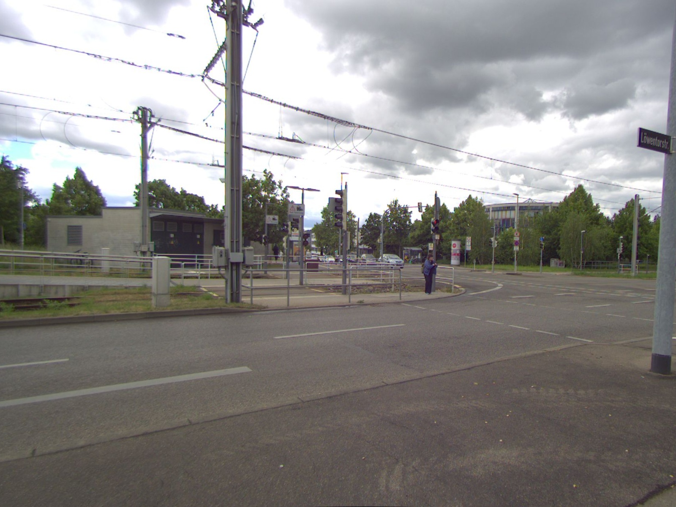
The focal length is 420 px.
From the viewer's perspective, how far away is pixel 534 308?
11.2 metres

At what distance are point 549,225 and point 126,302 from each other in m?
64.9

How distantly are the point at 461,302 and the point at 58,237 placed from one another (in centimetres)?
2895

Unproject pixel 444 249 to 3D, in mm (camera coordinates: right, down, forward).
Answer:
(19574, -805, 75024)

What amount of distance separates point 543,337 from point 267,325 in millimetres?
5213

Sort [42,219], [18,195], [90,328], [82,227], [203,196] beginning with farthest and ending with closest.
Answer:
[203,196], [42,219], [82,227], [18,195], [90,328]

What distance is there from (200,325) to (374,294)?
277 inches

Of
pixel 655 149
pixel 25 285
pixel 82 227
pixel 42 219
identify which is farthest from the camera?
pixel 42 219

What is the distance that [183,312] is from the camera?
9785 mm

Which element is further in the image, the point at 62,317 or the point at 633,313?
the point at 633,313

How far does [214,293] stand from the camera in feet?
46.7

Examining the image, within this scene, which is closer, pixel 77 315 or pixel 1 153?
pixel 77 315

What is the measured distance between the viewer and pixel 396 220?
251ft

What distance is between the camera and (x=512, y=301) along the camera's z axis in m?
13.0

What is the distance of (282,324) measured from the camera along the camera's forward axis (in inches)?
334

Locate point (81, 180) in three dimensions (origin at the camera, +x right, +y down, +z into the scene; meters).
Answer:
(-25.37, -6.98, 43.10)

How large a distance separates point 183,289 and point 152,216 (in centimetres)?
1493

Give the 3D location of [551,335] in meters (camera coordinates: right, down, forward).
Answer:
(3.98, 1.47, 7.50)

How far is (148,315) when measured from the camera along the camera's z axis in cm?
935

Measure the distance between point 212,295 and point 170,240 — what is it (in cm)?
1844

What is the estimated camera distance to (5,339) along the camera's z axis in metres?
6.88

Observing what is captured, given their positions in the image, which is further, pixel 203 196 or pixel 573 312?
pixel 203 196

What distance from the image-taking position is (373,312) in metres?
10.2
